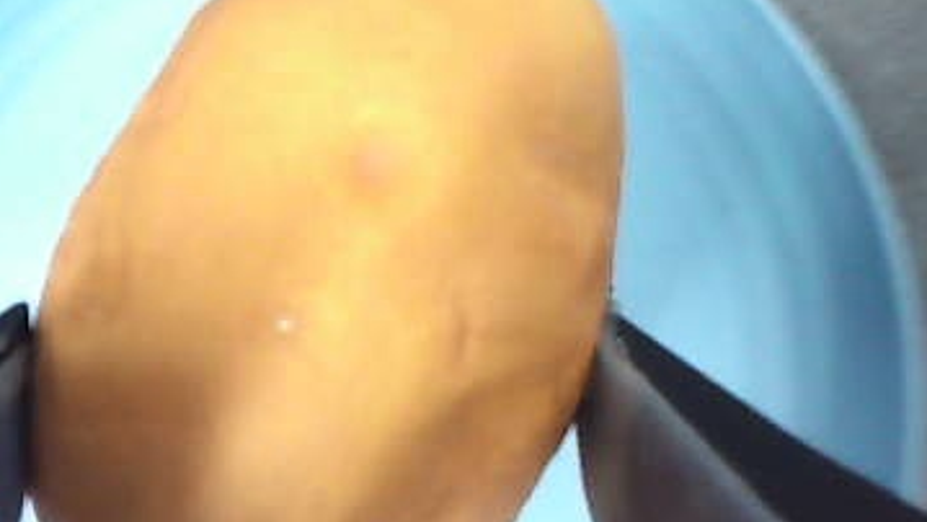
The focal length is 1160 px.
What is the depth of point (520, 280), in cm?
10.7
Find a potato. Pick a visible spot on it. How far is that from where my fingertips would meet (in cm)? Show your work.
Where the fingertips would meet: pixel (306, 335), depth ≈ 13.4 cm
Potato: pixel (324, 306), depth ≈ 9.9 cm
Ahead = object depth - fingertip depth = 9.9 - 13.4 = -3.5 cm
Right of the fingertips ≈ 0.2 cm
Down from the fingertips ≈ -0.9 cm
Straight-line distance = sqrt(ahead^2 + right^2 + down^2) = sqrt((-3.5)^2 + 0.2^2 + (-0.9)^2) = 3.6 cm
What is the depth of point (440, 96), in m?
0.108
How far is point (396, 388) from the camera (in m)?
0.098
